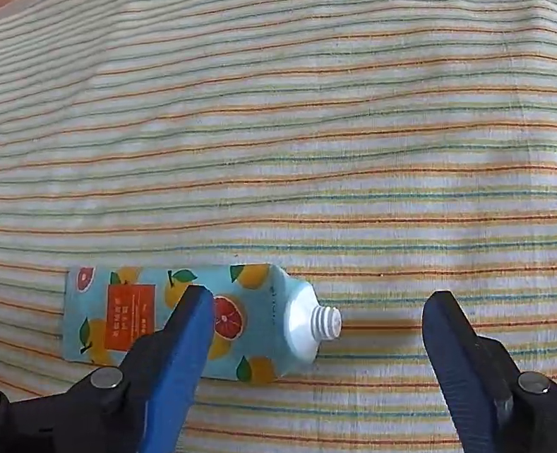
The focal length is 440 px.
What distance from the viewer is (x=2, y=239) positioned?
0.597ft

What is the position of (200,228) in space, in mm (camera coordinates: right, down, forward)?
(-28, 1, 156)

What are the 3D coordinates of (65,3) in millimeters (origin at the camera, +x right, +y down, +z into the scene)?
(-157, -154, 254)

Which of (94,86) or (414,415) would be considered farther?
(94,86)

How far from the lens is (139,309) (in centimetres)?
14.1

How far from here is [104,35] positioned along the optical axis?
0.223 meters

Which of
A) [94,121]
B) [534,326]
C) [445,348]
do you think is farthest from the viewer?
[94,121]

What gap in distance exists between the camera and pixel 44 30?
24.9 centimetres

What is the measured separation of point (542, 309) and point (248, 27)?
6.90 inches

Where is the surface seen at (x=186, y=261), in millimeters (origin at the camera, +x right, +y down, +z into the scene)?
(-33, 13, 152)

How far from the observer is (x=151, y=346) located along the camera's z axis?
85mm

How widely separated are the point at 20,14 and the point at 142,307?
0.920 ft

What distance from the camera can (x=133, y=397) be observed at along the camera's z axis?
0.071m

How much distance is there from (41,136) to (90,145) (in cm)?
4.0

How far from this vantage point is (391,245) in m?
0.137

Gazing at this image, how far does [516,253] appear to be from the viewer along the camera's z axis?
0.125 metres

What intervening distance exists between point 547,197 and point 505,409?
0.308 ft

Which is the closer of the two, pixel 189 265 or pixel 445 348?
pixel 445 348

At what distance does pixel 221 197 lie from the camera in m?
0.159

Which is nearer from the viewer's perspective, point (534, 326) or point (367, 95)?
point (534, 326)

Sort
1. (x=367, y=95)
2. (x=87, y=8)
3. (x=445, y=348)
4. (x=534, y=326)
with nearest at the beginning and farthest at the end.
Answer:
1. (x=445, y=348)
2. (x=534, y=326)
3. (x=367, y=95)
4. (x=87, y=8)

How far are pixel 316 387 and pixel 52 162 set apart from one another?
15.9cm

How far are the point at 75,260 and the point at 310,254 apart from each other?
97mm
